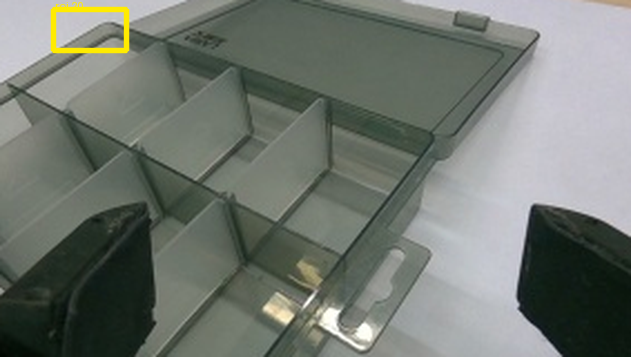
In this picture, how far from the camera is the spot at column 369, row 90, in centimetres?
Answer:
27.2
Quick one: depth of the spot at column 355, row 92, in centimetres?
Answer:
27.2
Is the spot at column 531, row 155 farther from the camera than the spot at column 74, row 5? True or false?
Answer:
false
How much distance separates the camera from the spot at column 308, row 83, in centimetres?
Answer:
28.1
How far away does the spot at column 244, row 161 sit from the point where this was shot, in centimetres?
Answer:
23.9
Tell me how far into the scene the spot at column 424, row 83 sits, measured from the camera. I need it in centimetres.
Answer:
27.2
